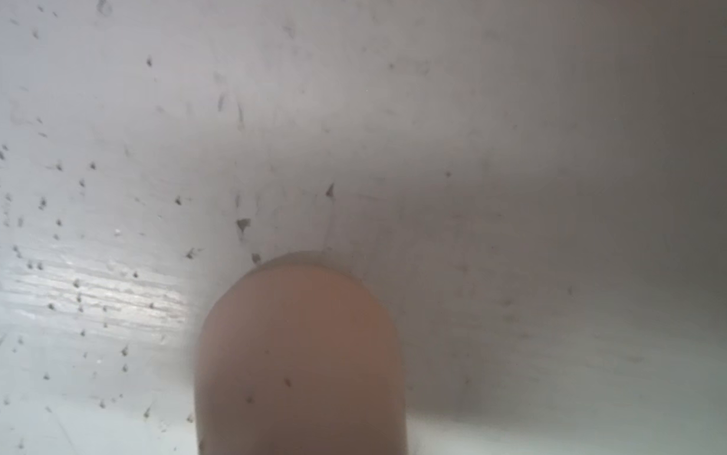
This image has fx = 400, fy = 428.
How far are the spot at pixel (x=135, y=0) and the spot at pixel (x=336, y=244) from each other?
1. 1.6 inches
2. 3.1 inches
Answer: 2
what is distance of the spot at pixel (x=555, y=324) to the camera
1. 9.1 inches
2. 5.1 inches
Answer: 2
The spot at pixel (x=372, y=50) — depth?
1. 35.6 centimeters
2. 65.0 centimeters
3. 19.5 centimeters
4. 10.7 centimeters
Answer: 4
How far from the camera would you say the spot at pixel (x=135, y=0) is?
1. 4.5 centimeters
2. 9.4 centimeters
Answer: 2
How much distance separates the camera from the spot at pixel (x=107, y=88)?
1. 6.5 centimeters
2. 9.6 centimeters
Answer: 2
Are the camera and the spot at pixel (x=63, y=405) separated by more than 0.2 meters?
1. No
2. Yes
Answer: 1
